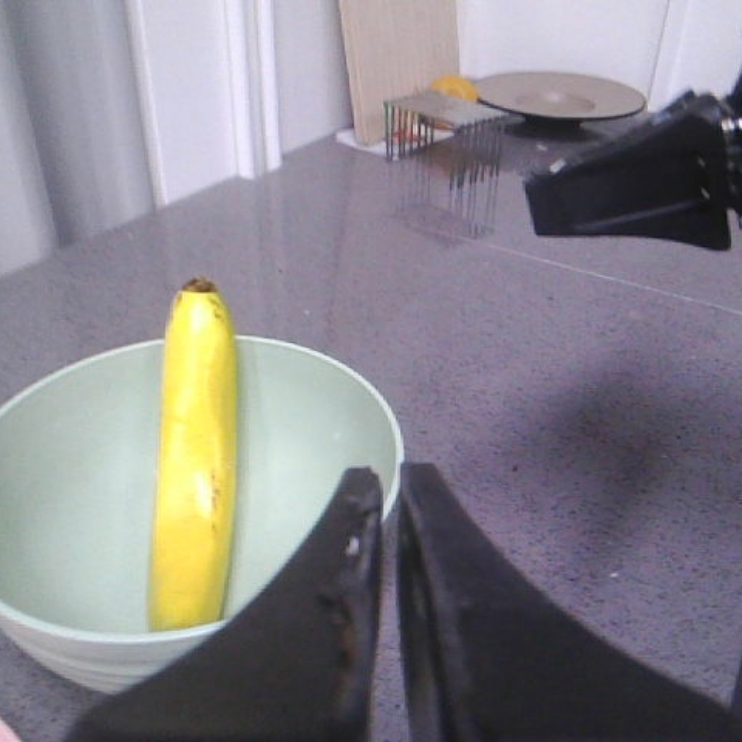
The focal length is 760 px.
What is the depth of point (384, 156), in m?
0.938
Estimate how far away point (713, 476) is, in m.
0.484
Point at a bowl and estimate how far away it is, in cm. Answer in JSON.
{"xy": [45, 503], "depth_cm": 37.1}
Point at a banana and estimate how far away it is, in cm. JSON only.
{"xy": [197, 455], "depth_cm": 37.5}
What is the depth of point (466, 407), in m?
0.529
